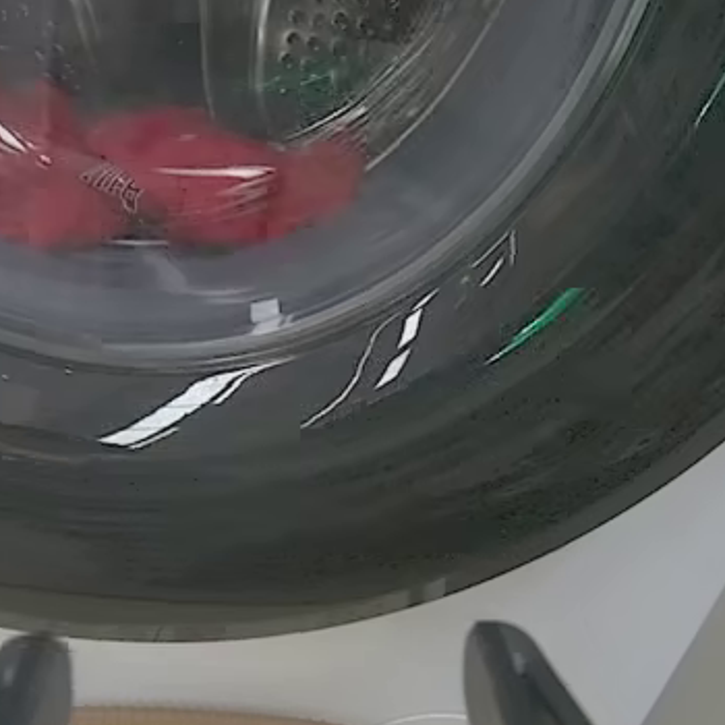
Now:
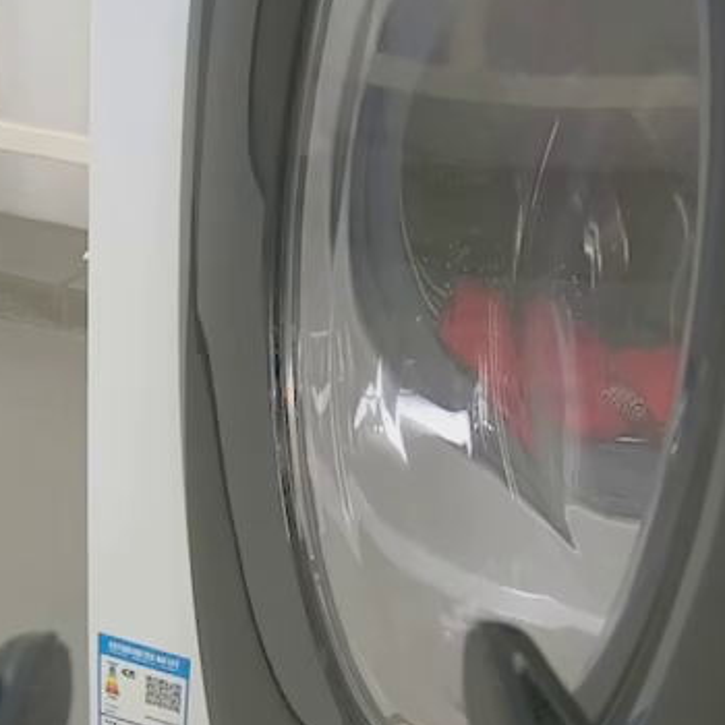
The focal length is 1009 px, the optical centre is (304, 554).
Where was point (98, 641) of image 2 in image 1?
out of view
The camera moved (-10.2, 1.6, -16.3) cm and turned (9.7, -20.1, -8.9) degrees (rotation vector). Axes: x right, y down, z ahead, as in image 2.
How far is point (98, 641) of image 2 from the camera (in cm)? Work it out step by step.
Same point in image 1: out of view, so can't triangulate
Depth by eye ~ 68.1 cm
